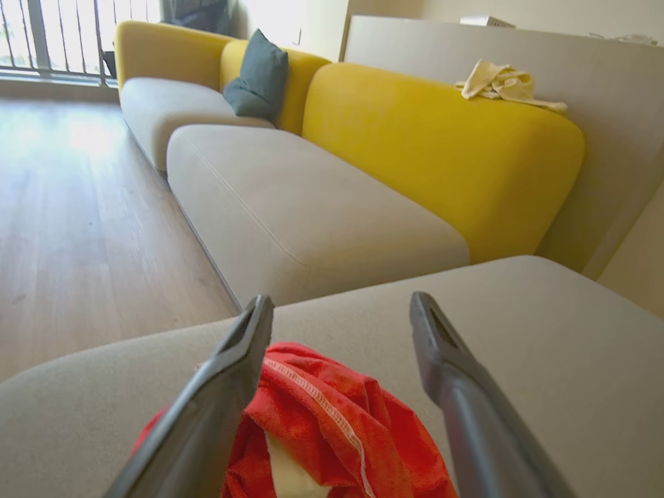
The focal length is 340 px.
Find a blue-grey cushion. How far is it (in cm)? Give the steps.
Pixel: (254, 90)
Edge pixels: (243, 116), (278, 48)
Size in pixels = √((278 − 243)² + (116 − 48)²) = 76 px
Real size ≈ 32.2 cm
Distance = focal length × real size ÷ size in pixels = 340 × 32.2 ÷ 76 = 144.1 cm
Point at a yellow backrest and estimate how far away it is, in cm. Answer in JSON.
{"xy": [478, 156], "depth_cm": 85.9}
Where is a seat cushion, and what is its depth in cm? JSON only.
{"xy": [312, 234], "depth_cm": 68.8}
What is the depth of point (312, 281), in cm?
63.1
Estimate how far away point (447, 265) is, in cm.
79.5
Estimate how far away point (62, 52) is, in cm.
249.8
